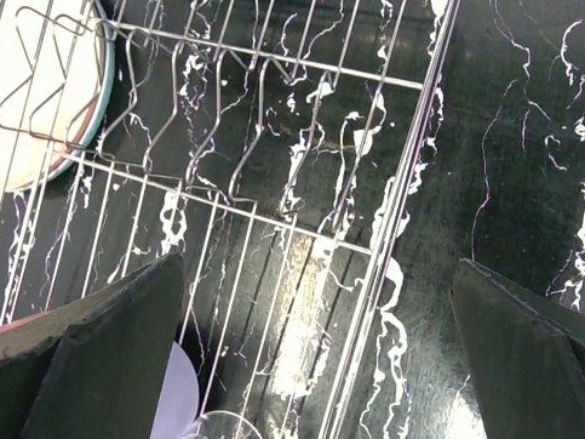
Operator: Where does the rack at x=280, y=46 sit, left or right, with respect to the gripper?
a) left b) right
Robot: a)
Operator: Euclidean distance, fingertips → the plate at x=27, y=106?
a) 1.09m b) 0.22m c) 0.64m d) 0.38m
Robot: d)
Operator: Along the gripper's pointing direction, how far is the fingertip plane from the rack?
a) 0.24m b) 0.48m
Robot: a)
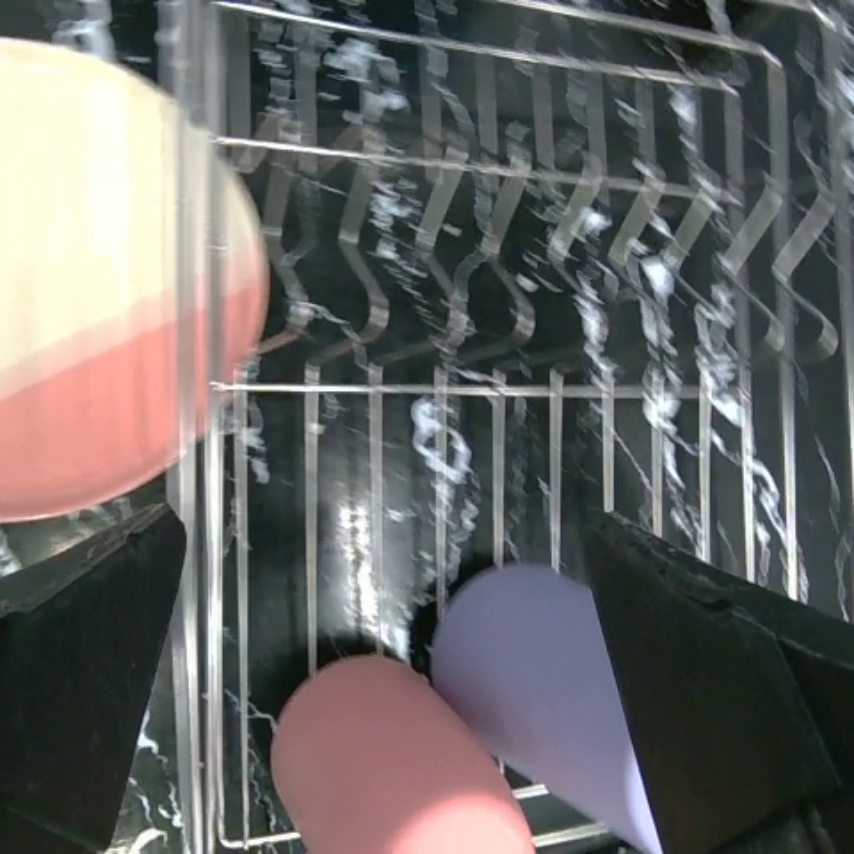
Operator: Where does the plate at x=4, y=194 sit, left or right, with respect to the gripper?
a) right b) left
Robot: b)
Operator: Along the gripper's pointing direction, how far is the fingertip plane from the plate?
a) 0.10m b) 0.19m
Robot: b)
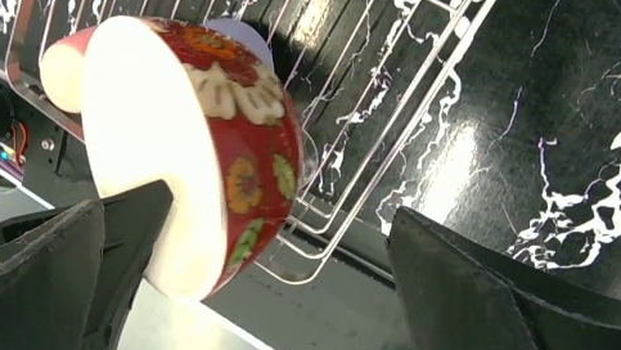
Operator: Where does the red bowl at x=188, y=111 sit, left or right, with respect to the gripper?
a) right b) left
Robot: b)
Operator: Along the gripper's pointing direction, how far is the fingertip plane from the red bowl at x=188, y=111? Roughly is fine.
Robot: 0.03m.
